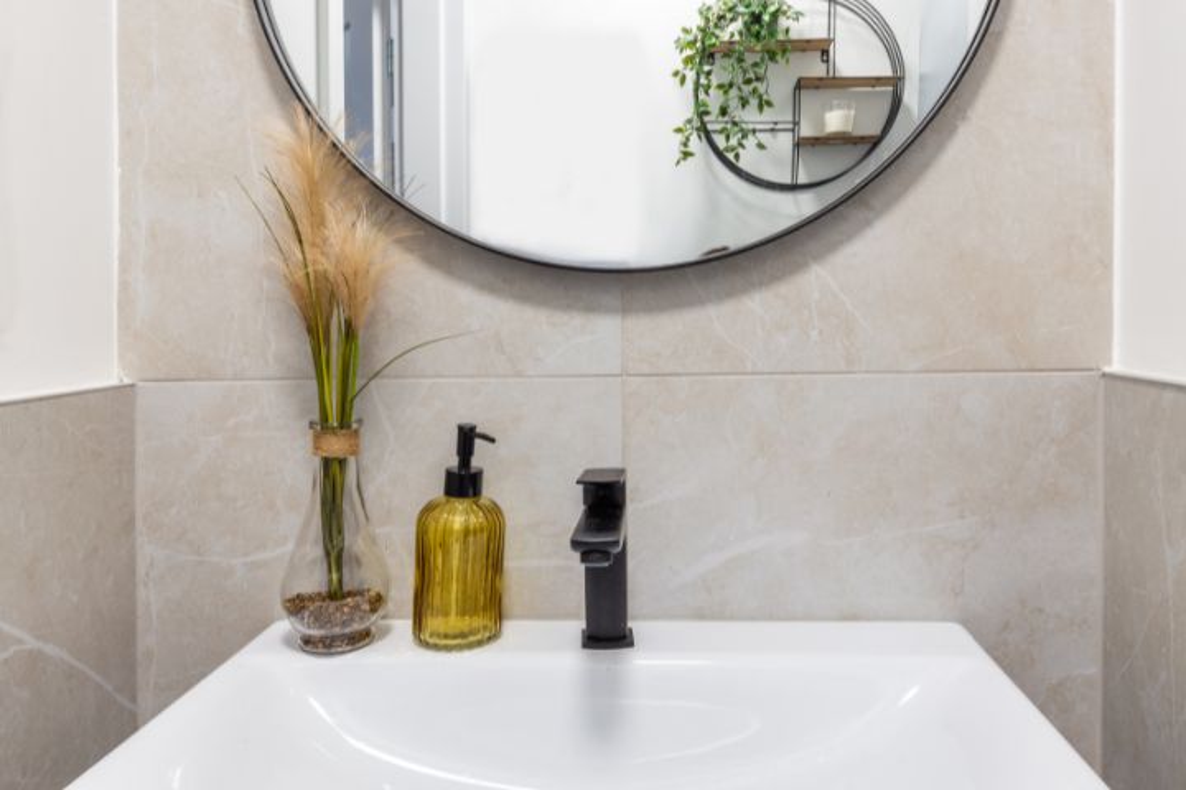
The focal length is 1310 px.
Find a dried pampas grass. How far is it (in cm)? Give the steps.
Location: (330, 257)
Endpoints: (297, 106), (353, 418)
Span in pixels = √((353 - 297)² + (418 - 106)²) = 317 px
Real span ≈ 26.2 cm
Distance = focal length · real span / span in pixels = 1310 · 26.2 / 317 = 108.3 cm
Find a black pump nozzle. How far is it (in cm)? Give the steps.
Location: (463, 468)
Endpoints: (460, 497), (471, 423)
Span in pixels = √((471 - 460)² + (497 - 423)²) = 75 px
Real span ≈ 6.1 cm
Distance = focal length · real span / span in pixels = 1310 · 6.1 / 75 = 106.5 cm
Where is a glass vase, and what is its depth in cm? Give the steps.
Location: (335, 553)
Endpoints: (335, 652), (336, 427)
Span in pixels = √((336 - 335)² + (652 - 427)²) = 225 px
Real span ≈ 18.5 cm
Distance = focal length · real span / span in pixels = 1310 · 18.5 / 225 = 107.7 cm
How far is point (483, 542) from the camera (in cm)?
108.1
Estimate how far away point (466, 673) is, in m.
1.047
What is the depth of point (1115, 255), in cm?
111.2
